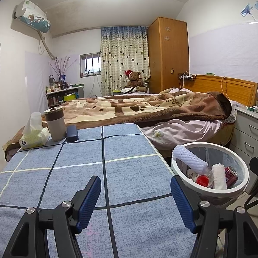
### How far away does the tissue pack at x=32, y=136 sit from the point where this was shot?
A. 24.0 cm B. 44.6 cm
B

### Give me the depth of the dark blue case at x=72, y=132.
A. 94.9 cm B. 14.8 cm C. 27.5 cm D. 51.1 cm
D

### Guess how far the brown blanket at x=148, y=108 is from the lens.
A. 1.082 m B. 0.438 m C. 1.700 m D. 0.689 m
A

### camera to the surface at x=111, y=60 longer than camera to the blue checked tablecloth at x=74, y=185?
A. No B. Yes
B

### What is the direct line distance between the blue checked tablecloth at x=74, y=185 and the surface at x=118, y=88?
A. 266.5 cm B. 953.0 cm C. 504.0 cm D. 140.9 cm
A

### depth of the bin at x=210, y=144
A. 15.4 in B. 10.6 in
A

